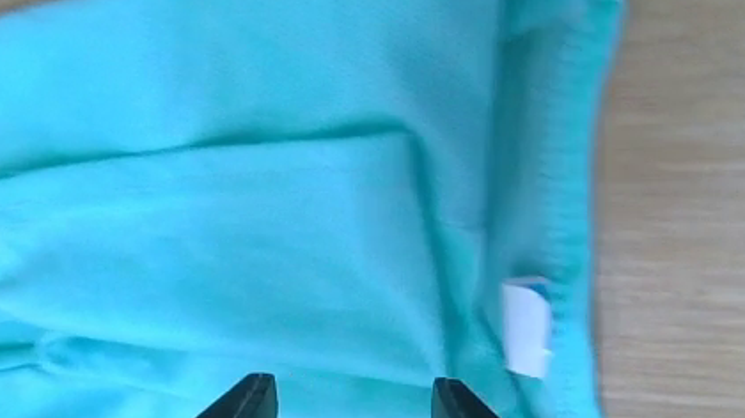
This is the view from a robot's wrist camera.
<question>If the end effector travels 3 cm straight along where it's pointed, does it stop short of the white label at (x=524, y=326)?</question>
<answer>yes</answer>
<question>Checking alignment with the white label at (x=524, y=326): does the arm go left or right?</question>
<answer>right</answer>
